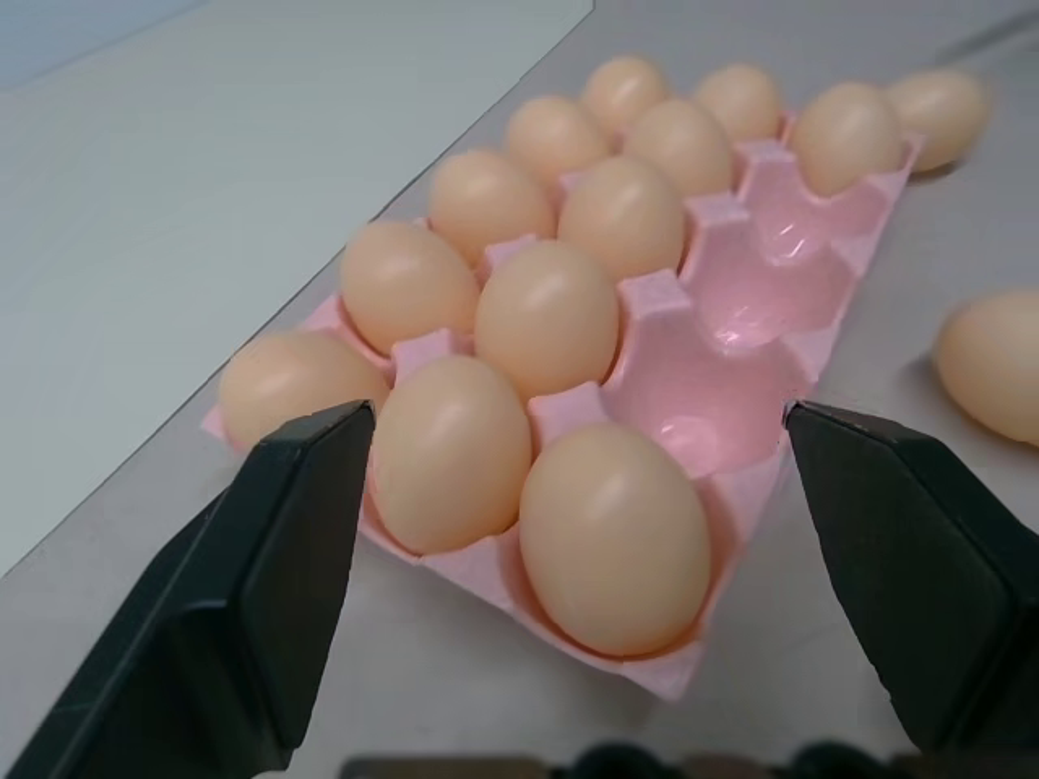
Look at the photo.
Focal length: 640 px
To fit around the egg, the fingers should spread 3.8cm.
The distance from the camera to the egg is 11.8cm.
